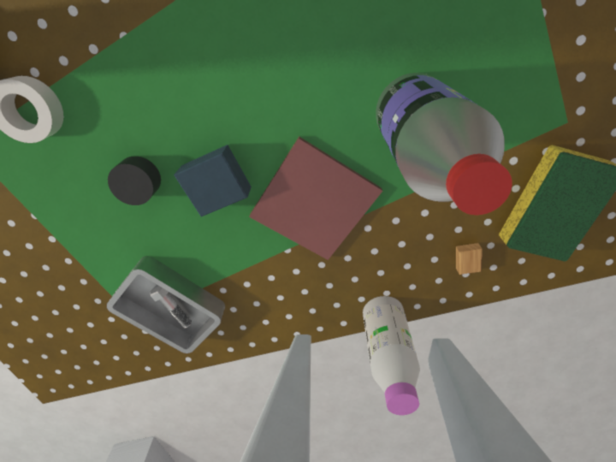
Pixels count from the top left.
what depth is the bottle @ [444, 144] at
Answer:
22.9cm
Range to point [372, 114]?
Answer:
36.6cm
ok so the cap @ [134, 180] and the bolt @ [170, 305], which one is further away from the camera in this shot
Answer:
the bolt
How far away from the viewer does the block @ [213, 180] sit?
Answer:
37.1cm
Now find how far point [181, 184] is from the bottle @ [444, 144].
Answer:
24.4cm
